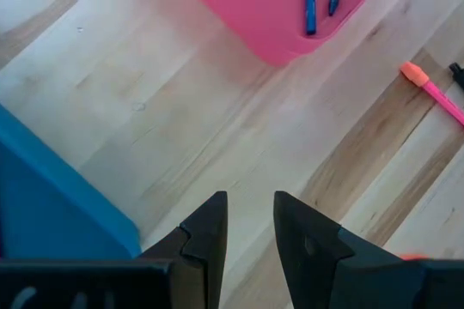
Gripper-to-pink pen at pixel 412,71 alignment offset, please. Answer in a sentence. Before approaching the pink pen at pixel 412,71, the arm must first move 0.147 metres to the right and 0.044 metres up.
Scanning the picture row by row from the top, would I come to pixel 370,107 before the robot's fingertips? Yes.
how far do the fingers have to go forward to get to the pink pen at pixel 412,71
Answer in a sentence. Ignoring sideways offset, the pink pen at pixel 412,71 is ahead of the fingertips along the gripper's pointing direction by 0.153 metres.
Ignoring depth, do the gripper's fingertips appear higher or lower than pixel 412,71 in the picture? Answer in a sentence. In the picture, the gripper's fingertips appear lower than pixel 412,71.
